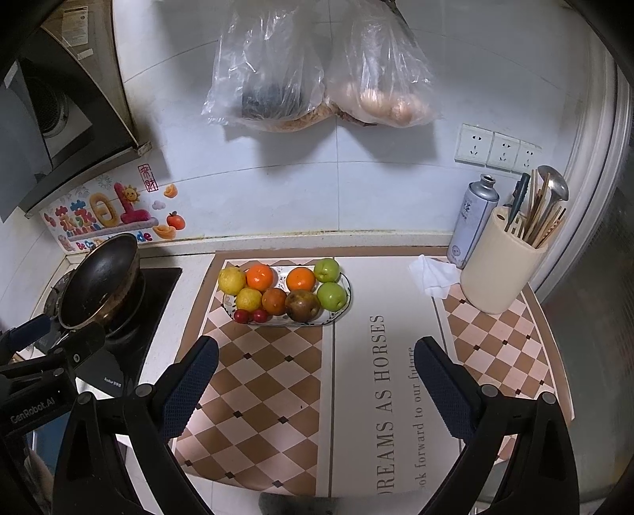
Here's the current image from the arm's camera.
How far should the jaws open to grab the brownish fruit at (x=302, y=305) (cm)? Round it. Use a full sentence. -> The real width of the brownish fruit at (x=302, y=305) is roughly 6 centimetres.
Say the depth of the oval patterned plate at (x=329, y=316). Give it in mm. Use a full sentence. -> In camera coordinates, the oval patterned plate at (x=329, y=316) has a depth of 481 millimetres.
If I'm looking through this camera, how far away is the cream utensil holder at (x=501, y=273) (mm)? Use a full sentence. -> The z-distance from the camera to the cream utensil holder at (x=501, y=273) is 386 millimetres.
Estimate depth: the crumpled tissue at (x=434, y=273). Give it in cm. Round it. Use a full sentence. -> The range from the camera to the crumpled tissue at (x=434, y=273) is 54 centimetres.
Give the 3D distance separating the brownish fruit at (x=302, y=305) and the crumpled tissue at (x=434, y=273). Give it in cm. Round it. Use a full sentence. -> The direct distance between the brownish fruit at (x=302, y=305) and the crumpled tissue at (x=434, y=273) works out to 33 centimetres.
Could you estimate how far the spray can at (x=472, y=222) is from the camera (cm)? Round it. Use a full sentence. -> Measured from the camera, the spray can at (x=472, y=222) is 47 centimetres away.
